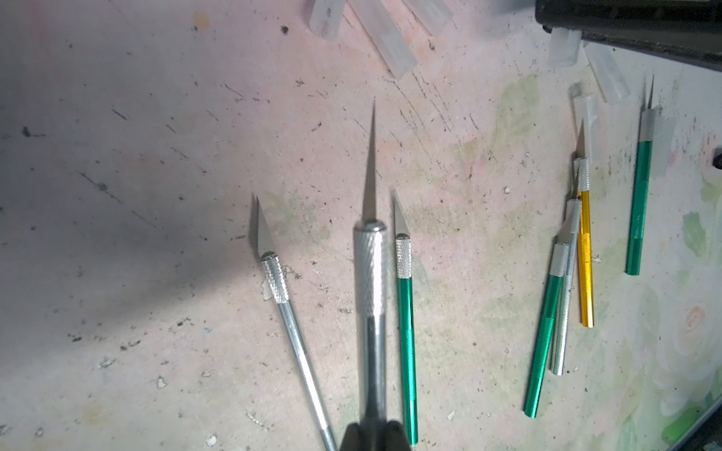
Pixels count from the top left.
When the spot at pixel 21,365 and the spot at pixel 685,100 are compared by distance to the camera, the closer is the spot at pixel 21,365.
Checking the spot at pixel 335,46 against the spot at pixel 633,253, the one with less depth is the spot at pixel 335,46.
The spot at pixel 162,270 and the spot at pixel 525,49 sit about 8in from each other.
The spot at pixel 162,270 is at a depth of 5in.
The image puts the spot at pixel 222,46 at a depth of 5in.
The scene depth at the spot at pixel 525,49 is 7in.
